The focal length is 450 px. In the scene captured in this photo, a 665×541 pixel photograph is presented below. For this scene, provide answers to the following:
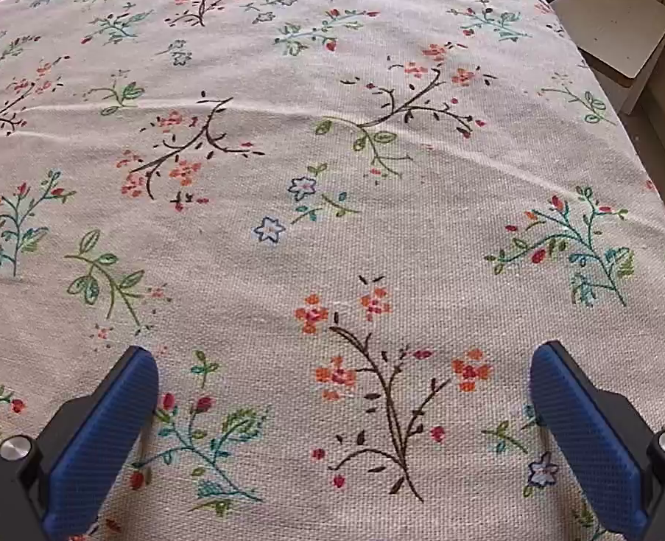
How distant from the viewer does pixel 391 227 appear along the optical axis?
135 mm

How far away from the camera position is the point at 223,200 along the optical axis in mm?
142

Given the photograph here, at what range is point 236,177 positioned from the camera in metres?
0.146

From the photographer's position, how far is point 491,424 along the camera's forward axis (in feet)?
0.346

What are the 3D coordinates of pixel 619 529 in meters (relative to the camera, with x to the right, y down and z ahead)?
(0.051, 0.049, 0.060)

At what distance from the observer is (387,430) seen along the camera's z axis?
107mm

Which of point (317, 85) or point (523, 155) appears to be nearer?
point (523, 155)

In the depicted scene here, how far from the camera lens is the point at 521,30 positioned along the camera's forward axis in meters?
0.186

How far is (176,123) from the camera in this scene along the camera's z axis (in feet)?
0.527

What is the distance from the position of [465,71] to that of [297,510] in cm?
17.0

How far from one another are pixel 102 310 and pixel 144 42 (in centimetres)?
14.3

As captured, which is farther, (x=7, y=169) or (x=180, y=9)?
(x=180, y=9)

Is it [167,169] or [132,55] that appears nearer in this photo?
[167,169]

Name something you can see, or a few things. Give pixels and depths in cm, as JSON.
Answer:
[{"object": "white stool", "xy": [615, 26], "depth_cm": 49.3}]

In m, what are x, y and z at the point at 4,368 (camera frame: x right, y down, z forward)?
(-0.104, 0.034, 0.114)

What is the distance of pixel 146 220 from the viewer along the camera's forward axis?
13.9 cm

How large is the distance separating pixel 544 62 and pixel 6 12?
1.153 feet

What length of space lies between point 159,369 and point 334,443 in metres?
0.051
